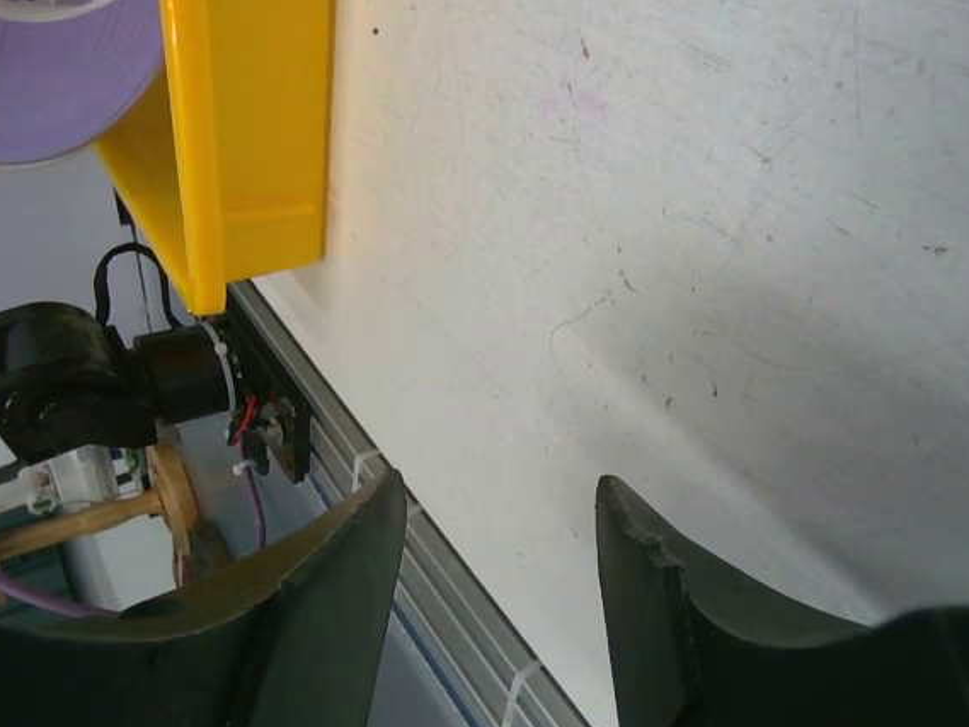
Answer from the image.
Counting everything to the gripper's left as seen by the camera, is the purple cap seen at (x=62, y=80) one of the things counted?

Yes.

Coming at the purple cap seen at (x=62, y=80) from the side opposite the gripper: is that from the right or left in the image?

Left.

